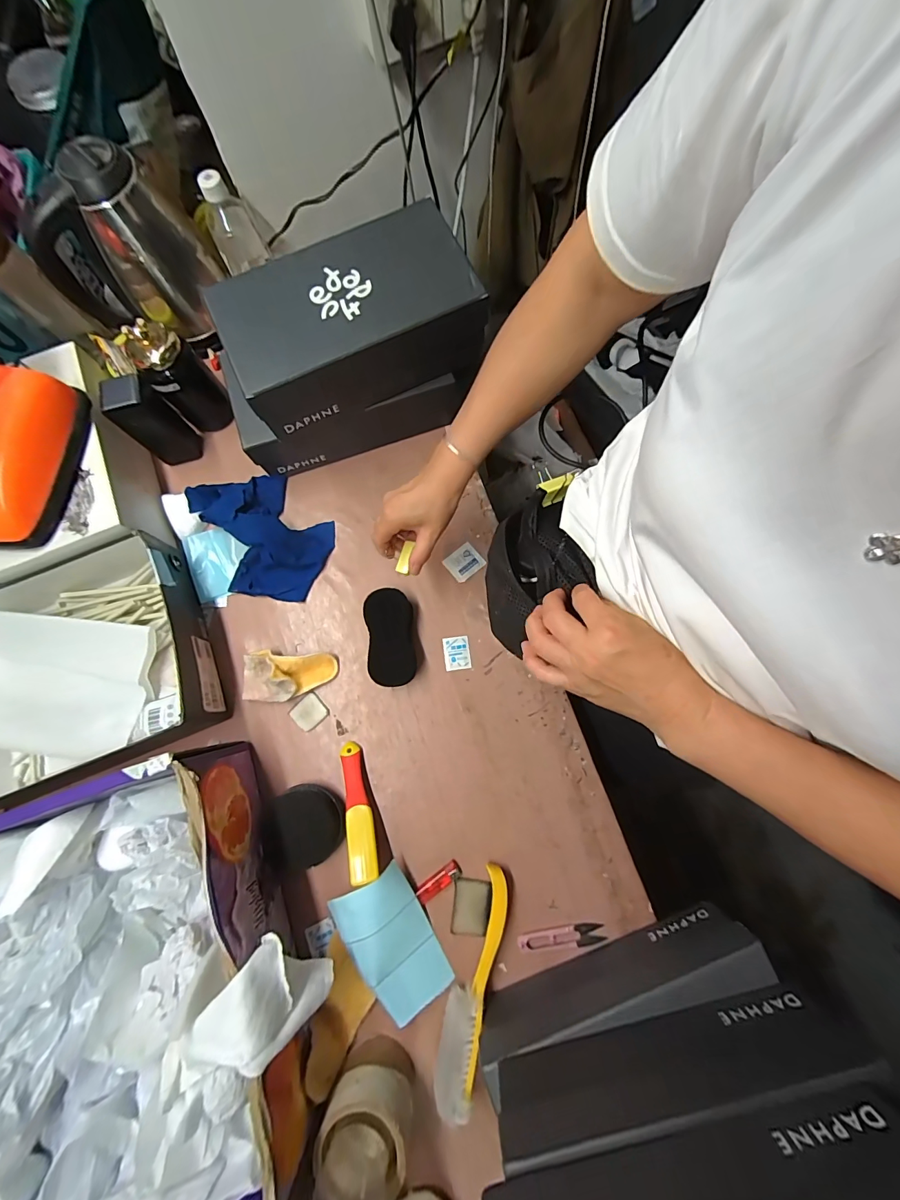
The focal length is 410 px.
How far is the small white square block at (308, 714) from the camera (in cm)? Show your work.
Edges: (295, 724), (322, 700)
True size across the view ≈ 4.9 cm
Apparent size = √((322 − 295)² + (724 − 700)²) = 36 px
Depth = focal length × true size ÷ apparent size = 410 × 4.9 ÷ 36 = 55.8 cm
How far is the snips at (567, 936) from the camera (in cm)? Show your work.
Edges: (518, 945), (604, 933)
True size across the view ≈ 10.4 cm
Apparent size = √((604 − 518)² + (945 − 933)²) = 87 px
Depth = focal length × true size ÷ apparent size = 410 × 10.4 ÷ 87 = 49.0 cm
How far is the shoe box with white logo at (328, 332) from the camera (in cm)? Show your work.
Edges: (236, 375), (479, 279)
True size across the view ≈ 32.0 cm
Apparent size = √((479 − 236)² + (375 − 279)²) = 261 px
Depth = focal length × true size ÷ apparent size = 410 × 32.0 ÷ 261 = 50.3 cm
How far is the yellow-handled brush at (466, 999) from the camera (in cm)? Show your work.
Edges: (494, 863), (445, 1124)
True size across the view ≈ 29.9 cm
Apparent size = √((494 − 445)² + (1124 − 863)²) = 266 px
Depth = focal length × true size ÷ apparent size = 410 × 29.9 ÷ 266 = 46.1 cm
